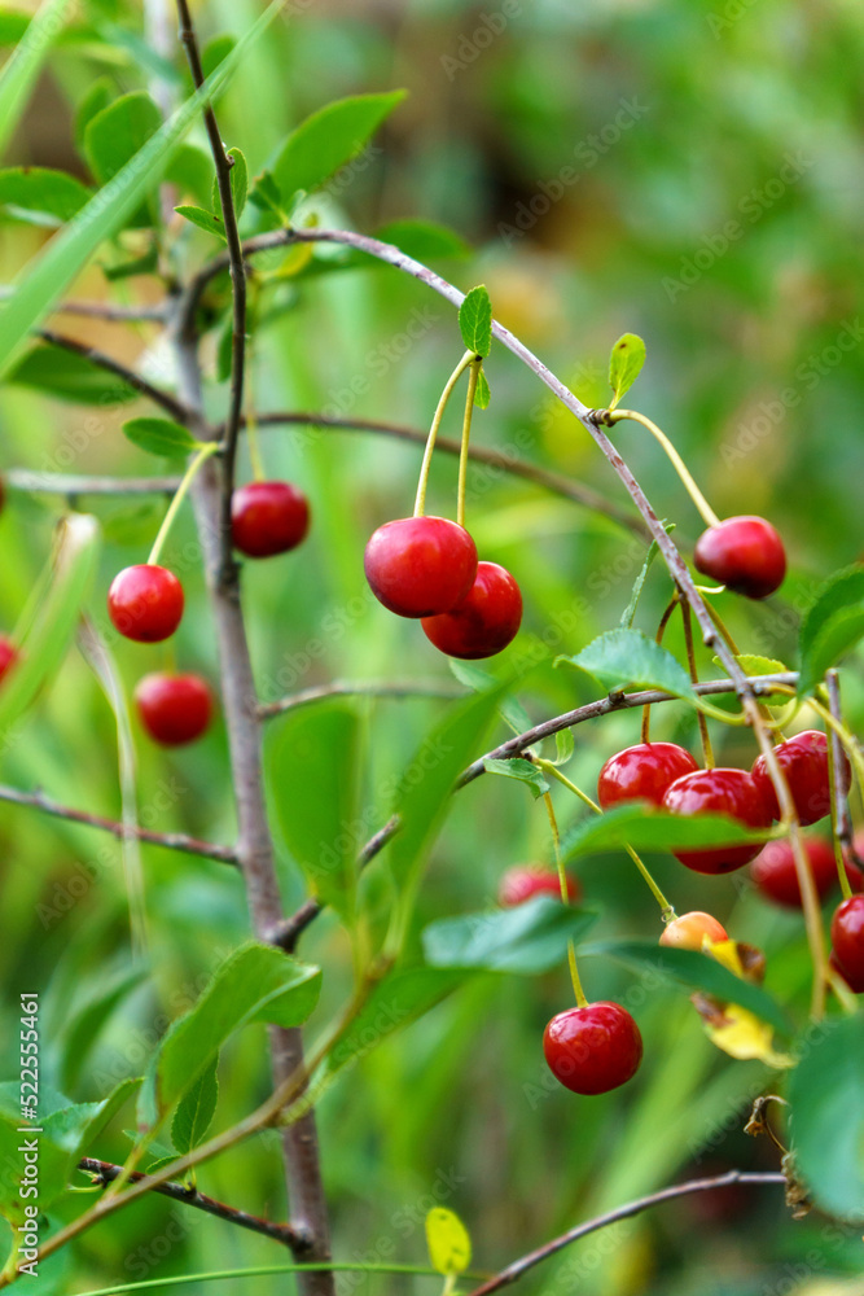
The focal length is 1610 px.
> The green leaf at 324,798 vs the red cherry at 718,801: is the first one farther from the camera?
No.
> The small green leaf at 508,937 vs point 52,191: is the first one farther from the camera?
No.
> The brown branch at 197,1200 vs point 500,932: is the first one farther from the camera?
Yes.
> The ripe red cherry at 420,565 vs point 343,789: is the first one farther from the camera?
Yes.
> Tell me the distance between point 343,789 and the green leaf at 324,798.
Approx. 0.3 centimetres.
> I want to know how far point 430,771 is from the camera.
Approx. 21.2 centimetres.
